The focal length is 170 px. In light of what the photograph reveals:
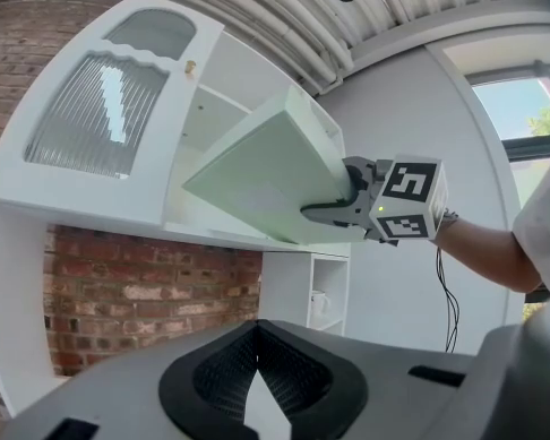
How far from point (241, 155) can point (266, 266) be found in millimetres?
503

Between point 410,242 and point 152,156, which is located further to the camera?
point 410,242

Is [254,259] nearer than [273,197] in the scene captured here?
No

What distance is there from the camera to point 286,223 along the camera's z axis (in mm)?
362

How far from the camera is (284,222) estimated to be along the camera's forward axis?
361 millimetres

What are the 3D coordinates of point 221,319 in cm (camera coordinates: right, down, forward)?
(-21.0, 39.6, 58.7)

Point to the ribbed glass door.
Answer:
[110,98]

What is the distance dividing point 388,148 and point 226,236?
3.786ft

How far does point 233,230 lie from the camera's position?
0.613 metres

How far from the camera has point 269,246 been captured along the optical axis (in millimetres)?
399

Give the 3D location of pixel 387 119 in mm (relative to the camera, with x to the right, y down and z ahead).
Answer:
(768, -694, 999)

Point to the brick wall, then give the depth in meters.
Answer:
(145,304), 0.411 meters

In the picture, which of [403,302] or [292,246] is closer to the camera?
[292,246]

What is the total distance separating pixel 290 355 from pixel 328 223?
227mm

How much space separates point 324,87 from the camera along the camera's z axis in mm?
1209

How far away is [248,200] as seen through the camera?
0.974 feet

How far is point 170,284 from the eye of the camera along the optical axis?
480 millimetres

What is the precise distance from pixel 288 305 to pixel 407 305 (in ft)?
2.319

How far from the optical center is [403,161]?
183mm
